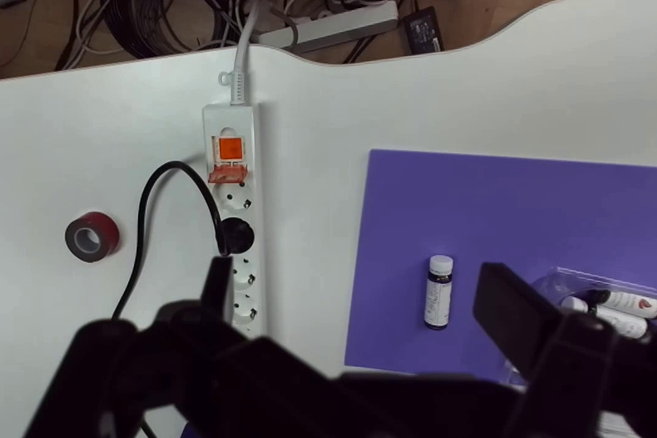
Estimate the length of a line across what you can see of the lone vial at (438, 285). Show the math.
Physical span ≈ 8.2 cm
Edge pixels: (435, 329), (441, 254)
Apparent span = sqrt((441 - 435)^2 + (329 - 254)^2) = 75 px
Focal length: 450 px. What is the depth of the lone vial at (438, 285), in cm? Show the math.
Depth = focal length * physical span / apparent span = 450 * 8.2 / 75 = 49.2 cm
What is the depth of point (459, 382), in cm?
9.6
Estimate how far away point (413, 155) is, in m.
0.442
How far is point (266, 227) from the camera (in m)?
0.488
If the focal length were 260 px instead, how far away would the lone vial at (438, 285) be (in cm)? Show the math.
Depth = focal length * physical span / apparent span = 260 * 8.2 / 75 = 28.4 cm
